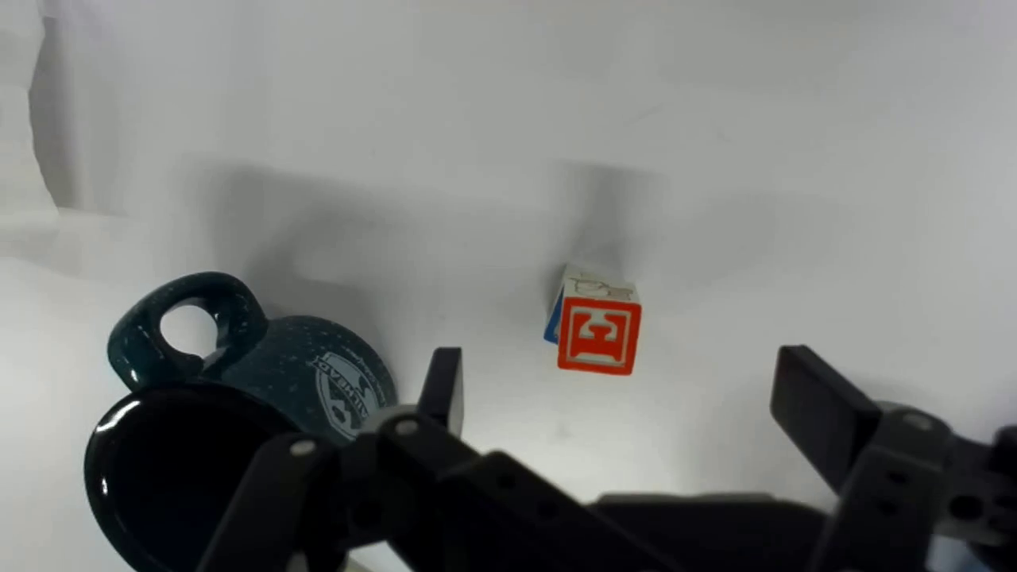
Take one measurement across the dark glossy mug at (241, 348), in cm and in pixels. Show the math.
Physical size ≈ 12.2 cm
Endpoints: (123, 317), (394, 389)
Size in pixels = √((394 − 123)² + (389 − 317)²) = 280 px
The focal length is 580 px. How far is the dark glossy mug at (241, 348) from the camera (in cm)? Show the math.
Distance from the camera = focal length × physical size ÷ size in pixels = 580 × 12.2 ÷ 280 = 25.3 cm
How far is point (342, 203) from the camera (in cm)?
28.3
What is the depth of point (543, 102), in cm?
25.9
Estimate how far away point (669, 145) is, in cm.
25.8
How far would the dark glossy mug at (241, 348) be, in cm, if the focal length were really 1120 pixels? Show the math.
Distance from the camera = focal length × physical size ÷ size in pixels = 1120 × 12.2 ÷ 280 = 48.8 cm
